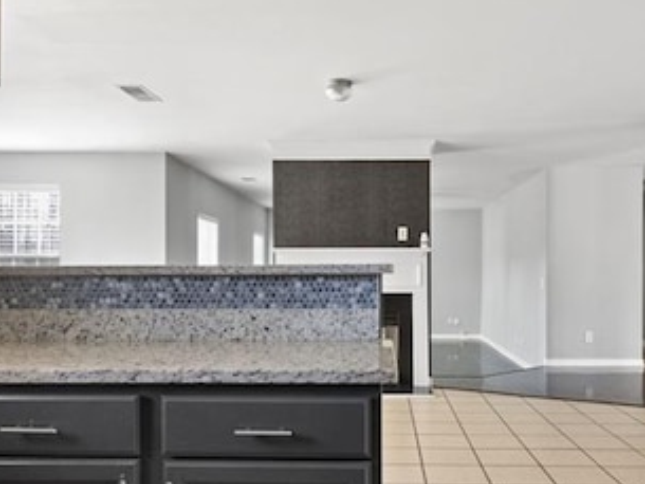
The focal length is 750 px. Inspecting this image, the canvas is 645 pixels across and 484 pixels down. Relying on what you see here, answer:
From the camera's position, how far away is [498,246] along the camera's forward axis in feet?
38.3

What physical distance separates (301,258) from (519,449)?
310cm

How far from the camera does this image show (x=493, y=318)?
11847 millimetres

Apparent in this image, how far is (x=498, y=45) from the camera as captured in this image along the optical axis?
4.18 metres

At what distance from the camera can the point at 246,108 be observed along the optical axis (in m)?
5.87

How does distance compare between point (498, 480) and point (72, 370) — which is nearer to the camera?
point (72, 370)

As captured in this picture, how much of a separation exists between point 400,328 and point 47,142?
12.9ft

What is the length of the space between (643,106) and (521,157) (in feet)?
7.81

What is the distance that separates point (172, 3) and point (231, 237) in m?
8.39

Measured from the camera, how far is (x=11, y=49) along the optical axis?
14.6 feet

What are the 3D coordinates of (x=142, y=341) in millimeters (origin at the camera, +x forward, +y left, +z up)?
(2365, 559, -313)

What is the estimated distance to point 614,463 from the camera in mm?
4236

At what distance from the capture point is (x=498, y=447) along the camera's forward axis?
4.70 metres

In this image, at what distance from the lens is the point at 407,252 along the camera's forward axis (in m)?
6.98

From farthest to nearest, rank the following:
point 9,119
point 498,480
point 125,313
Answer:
1. point 9,119
2. point 498,480
3. point 125,313

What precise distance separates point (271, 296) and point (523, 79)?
315cm

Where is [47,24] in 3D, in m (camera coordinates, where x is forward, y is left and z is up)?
(3.94, 1.40, 1.11)

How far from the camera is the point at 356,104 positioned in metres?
5.63

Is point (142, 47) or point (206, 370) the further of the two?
point (142, 47)

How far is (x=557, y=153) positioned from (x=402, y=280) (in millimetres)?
2261

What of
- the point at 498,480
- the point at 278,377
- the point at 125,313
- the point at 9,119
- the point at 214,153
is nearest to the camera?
the point at 278,377

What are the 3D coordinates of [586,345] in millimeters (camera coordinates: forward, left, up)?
(8598, -3096, -1214)

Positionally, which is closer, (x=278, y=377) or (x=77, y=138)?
(x=278, y=377)
